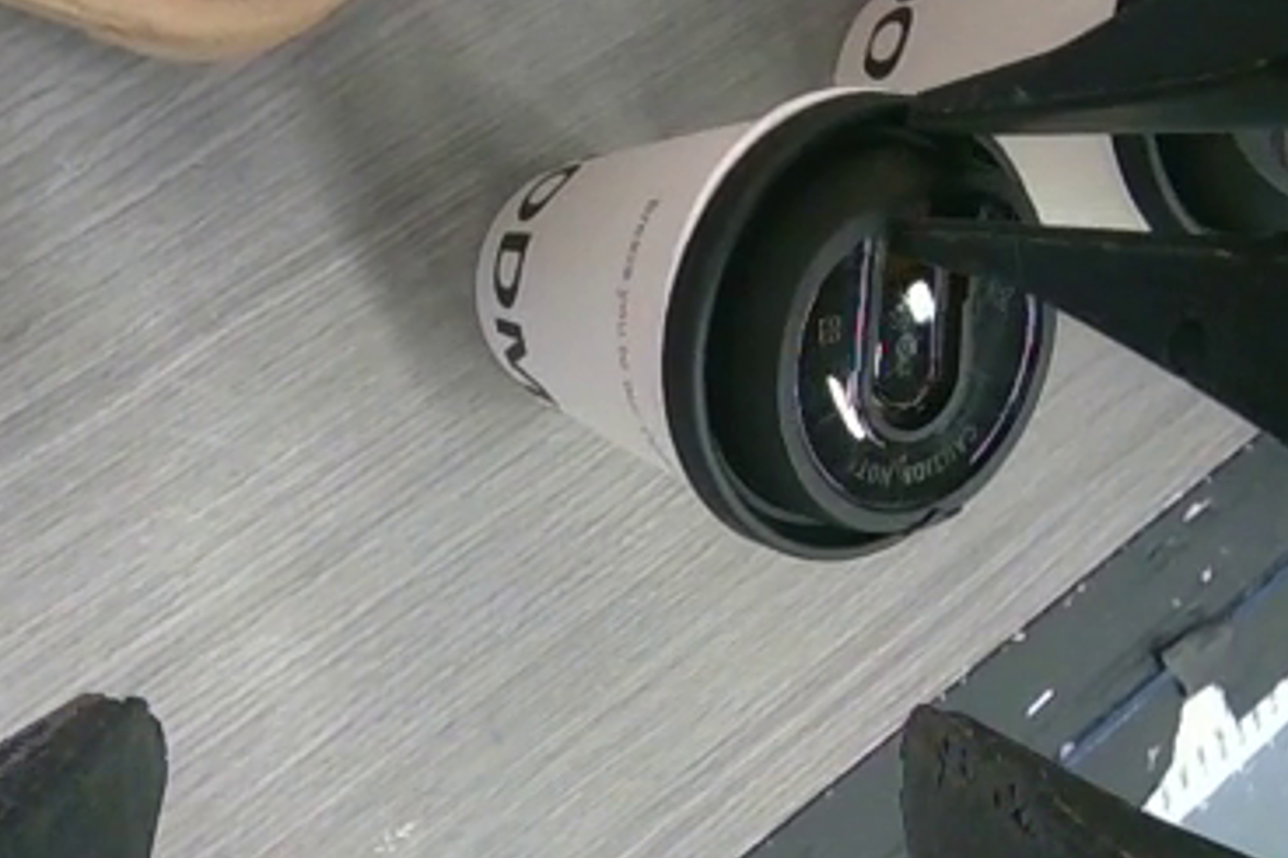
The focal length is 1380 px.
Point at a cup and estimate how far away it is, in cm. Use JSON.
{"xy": [705, 295], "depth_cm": 24.1}
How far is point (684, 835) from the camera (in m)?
0.42
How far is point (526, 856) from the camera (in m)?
0.40
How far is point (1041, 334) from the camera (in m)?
0.27
